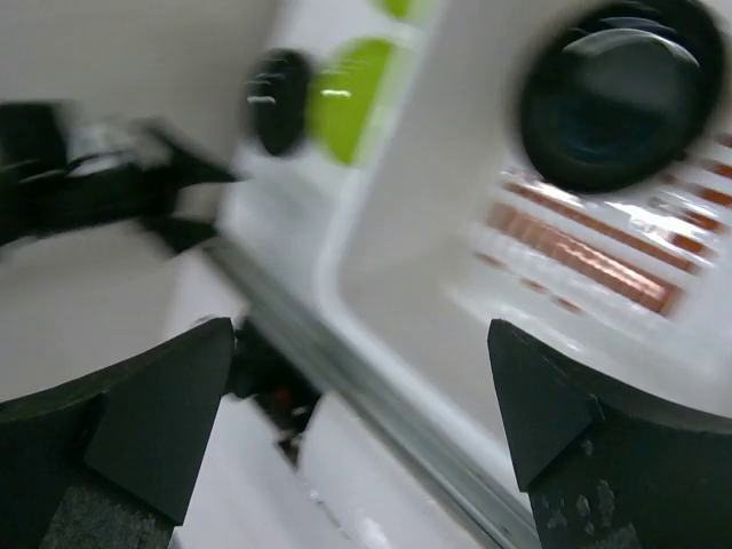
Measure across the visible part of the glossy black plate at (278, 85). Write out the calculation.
True size ≈ 14.6 cm
Opposite edges: (270, 153), (282, 49)
Size in the image = √((282 − 270)² + (153 − 49)²) = 105 px
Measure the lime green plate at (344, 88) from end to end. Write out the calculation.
True size ≈ 13.5 cm
Opposite edges: (325, 144), (363, 39)
Size in the image = √((363 − 325)² + (144 − 39)²) = 112 px
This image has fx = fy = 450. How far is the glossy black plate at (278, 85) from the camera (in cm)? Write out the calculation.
Depth = focal length × true size / size in the image = 450 × 14.6 / 105 = 62.6 cm
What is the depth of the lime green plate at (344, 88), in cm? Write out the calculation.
Depth = focal length × true size / size in the image = 450 × 13.5 / 112 = 54.2 cm
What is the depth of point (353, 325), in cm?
34.0
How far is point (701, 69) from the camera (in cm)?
30.5
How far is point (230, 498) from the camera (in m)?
0.741
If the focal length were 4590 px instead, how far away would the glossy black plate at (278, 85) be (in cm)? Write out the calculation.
Depth = focal length × true size / size in the image = 4590 × 14.6 / 105 = 638.2 cm
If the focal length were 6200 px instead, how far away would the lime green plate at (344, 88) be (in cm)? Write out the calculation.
Depth = focal length × true size / size in the image = 6200 × 13.5 / 112 = 747.3 cm
